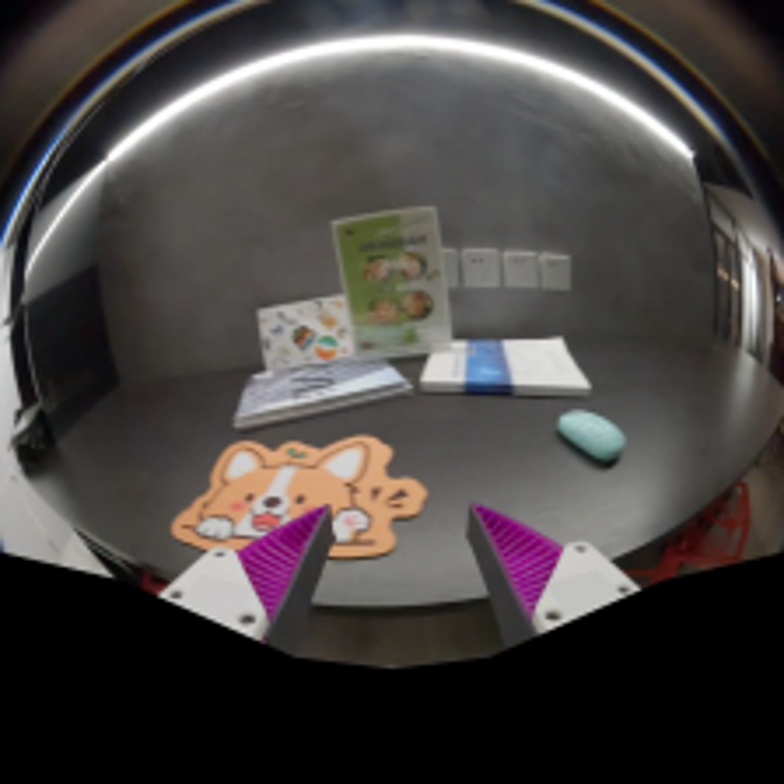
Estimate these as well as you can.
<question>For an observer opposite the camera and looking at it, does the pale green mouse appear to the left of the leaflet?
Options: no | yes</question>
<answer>yes</answer>
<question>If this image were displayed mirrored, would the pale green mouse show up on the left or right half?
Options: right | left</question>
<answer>left</answer>
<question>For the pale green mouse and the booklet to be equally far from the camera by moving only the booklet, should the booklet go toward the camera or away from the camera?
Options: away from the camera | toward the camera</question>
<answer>toward the camera</answer>
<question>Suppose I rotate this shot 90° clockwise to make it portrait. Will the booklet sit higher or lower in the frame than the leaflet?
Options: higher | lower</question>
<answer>lower</answer>
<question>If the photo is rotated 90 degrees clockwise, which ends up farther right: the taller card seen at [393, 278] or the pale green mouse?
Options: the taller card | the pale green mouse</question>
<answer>the taller card</answer>
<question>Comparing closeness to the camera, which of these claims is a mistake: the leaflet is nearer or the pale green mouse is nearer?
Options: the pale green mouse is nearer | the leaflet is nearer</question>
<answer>the leaflet is nearer</answer>
